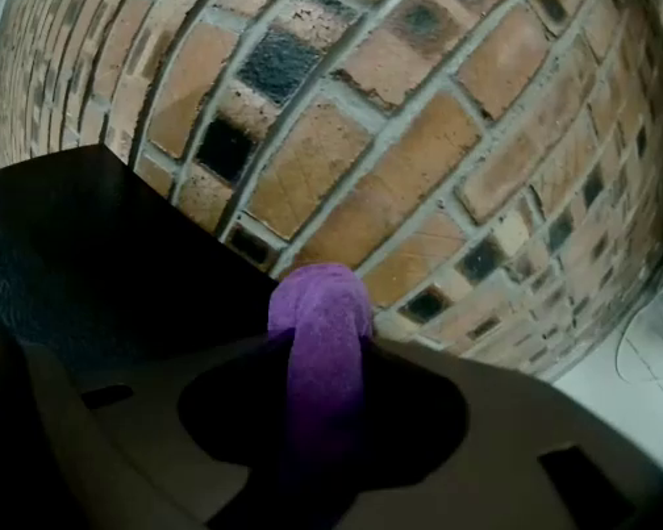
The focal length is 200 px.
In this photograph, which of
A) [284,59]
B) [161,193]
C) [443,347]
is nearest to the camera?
[284,59]

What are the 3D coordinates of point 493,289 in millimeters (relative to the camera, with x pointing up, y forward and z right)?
(-34, 194, 185)

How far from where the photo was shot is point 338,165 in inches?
5.14

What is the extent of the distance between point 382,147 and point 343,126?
3.1 centimetres

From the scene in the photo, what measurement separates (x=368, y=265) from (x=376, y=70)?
154 millimetres

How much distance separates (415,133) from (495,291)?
0.197m

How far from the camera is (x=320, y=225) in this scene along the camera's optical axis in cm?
15.9

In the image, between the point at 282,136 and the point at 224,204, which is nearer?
the point at 282,136

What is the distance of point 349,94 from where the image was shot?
0.333 ft

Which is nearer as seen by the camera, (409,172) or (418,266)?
(409,172)

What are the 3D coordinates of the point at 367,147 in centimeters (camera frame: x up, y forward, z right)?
(8.1, 12.2, 2.6)

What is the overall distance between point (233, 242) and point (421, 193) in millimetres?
169

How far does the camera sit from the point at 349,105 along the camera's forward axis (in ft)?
0.349

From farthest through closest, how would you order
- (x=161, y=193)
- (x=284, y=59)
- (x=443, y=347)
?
(x=443, y=347)
(x=161, y=193)
(x=284, y=59)

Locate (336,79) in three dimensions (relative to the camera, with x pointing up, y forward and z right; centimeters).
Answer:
(12.1, 9.6, 0.4)

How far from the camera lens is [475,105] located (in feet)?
0.319

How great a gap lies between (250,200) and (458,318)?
0.262 m

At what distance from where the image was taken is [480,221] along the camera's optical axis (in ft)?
0.489

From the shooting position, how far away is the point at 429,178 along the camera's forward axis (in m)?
0.132

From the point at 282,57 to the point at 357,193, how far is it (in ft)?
0.371

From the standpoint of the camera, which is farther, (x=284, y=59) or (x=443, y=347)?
(x=443, y=347)

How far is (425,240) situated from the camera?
0.162 meters

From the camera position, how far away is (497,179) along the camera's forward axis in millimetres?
127
